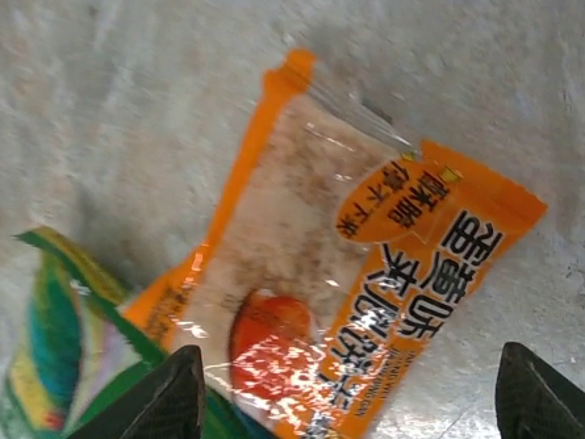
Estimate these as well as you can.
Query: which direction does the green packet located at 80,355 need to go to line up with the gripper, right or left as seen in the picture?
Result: right
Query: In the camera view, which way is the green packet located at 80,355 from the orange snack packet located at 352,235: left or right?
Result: left
